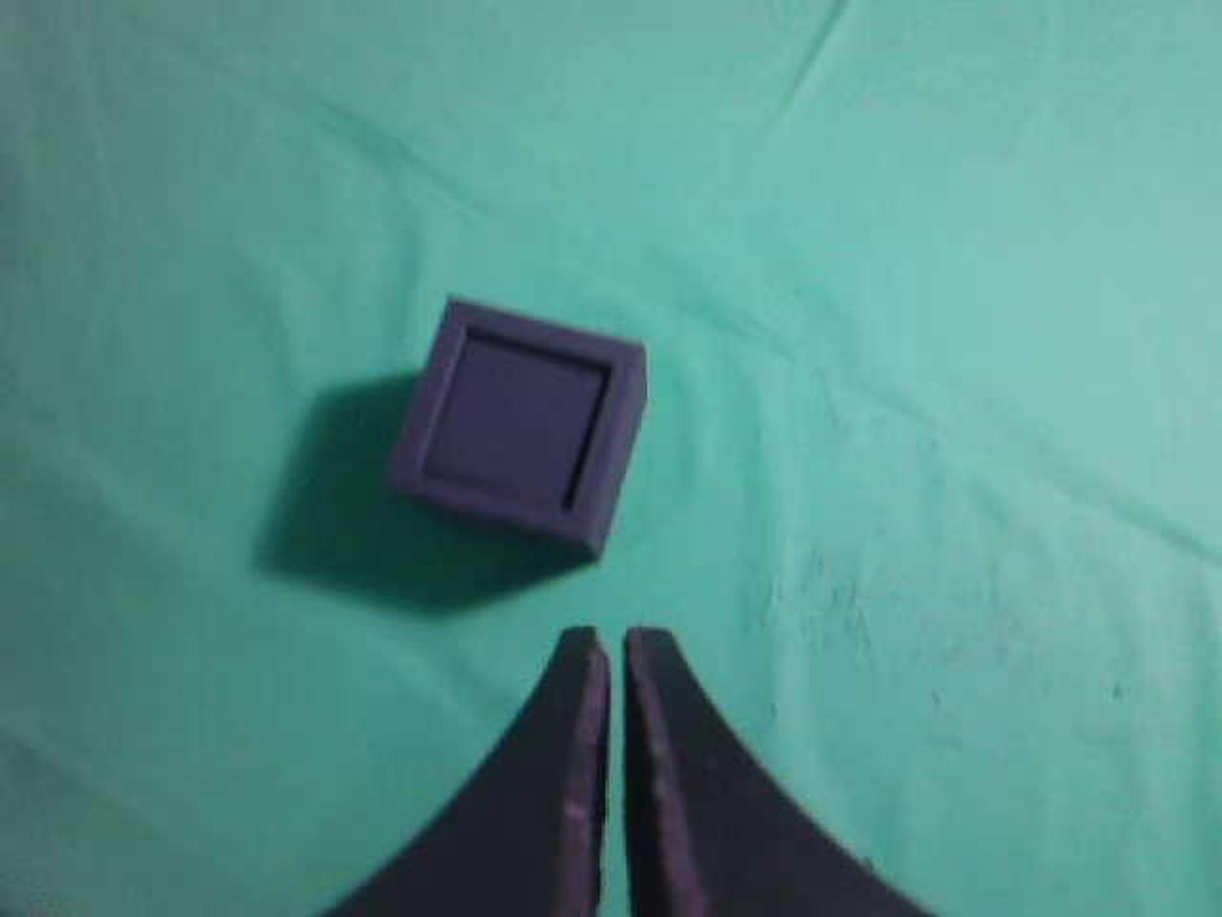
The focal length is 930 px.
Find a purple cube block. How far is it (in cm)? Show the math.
Location: (524, 419)
Edge pixels: (492, 521), (554, 326)
Apparent size = sqrt((554 - 492)**2 + (521 - 326)**2) = 205 px
Real size ~ 8.0 cm
Distance from the camera = focal length * real size / apparent size = 930 * 8.0 / 205 = 36.3 cm
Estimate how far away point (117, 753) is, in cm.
41.2
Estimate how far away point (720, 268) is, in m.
0.46
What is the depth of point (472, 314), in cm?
37.1
